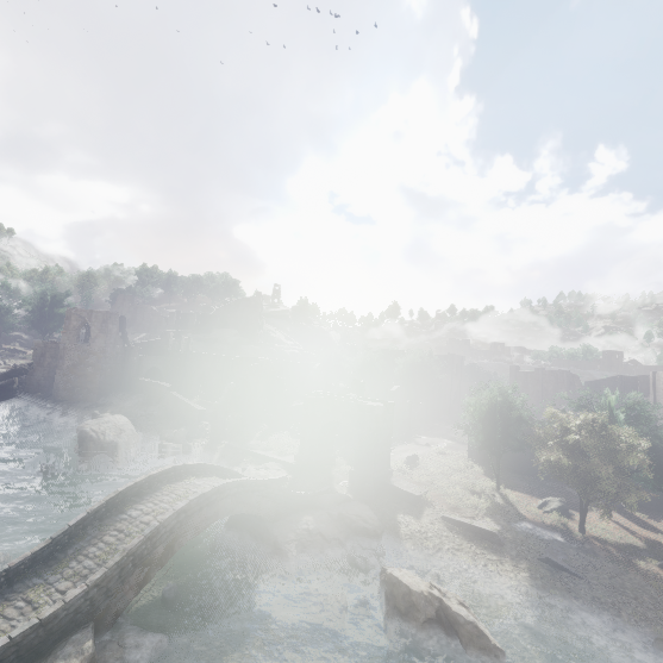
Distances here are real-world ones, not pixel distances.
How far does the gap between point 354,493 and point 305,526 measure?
704 centimetres

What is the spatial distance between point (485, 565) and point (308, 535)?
33.7 ft

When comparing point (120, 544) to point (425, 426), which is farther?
point (425, 426)

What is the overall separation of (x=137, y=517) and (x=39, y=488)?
16803mm

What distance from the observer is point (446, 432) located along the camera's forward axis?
59.0m

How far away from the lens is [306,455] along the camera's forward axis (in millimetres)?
32646

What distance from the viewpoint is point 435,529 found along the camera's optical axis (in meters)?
24.8

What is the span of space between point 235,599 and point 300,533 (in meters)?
4.70

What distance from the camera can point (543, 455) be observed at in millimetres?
24854

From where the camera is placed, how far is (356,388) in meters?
43.2

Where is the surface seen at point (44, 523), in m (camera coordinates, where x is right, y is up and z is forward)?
(-17.02, -11.44, 23.00)

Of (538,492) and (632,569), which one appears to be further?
(538,492)

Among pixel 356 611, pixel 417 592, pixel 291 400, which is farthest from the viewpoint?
pixel 291 400

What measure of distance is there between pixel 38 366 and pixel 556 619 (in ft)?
192

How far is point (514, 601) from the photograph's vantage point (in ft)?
64.9

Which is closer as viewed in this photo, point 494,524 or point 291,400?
point 494,524

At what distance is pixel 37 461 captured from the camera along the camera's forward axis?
30220 mm

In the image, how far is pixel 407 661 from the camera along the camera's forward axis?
52.0 feet

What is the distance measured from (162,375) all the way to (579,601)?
52.6 m

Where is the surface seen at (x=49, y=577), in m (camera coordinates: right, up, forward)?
(-10.65, -9.35, 14.68)

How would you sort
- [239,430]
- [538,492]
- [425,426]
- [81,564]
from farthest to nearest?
[425,426] > [239,430] > [538,492] > [81,564]

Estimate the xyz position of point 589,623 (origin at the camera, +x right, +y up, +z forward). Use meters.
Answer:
(12.46, -14.13, 18.61)

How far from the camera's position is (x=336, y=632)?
17.1m
